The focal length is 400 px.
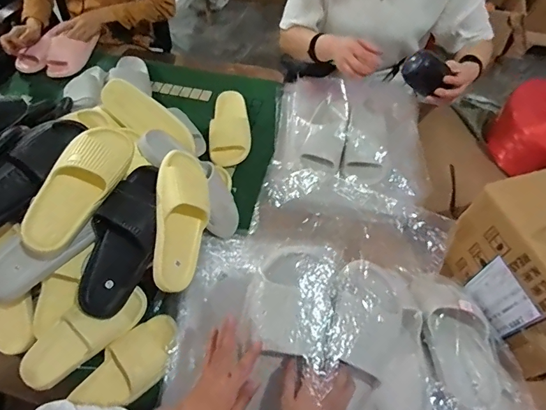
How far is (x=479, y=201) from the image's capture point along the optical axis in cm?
69.3

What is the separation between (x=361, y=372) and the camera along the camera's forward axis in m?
0.546

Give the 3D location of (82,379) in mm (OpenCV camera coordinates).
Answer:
(-336, 308, 676)

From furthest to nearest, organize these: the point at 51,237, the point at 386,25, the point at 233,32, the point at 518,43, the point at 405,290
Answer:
the point at 233,32, the point at 518,43, the point at 386,25, the point at 405,290, the point at 51,237

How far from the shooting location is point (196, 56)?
6.718 feet

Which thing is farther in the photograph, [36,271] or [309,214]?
[309,214]

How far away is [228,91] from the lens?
40.99 inches

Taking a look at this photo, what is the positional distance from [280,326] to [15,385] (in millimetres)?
539

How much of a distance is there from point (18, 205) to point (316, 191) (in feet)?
1.918

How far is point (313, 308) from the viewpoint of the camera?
1.730ft

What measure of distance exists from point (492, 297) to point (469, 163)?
448 millimetres

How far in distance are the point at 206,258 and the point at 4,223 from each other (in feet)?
1.206

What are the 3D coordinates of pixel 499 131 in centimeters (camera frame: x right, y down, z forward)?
(53.6, -17.4, 98.5)

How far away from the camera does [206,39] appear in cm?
204.3

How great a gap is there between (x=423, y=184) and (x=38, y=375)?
851 mm

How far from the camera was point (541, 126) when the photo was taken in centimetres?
91.0

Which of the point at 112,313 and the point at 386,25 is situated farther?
the point at 386,25

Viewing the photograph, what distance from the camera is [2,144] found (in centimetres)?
64.2

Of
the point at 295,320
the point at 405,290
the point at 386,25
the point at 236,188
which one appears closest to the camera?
the point at 295,320

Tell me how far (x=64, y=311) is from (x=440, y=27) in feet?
3.494

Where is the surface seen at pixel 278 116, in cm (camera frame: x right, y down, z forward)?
(1.2, -22.6, 101.8)

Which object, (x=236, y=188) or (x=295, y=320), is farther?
(x=236, y=188)

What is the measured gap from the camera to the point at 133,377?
677mm
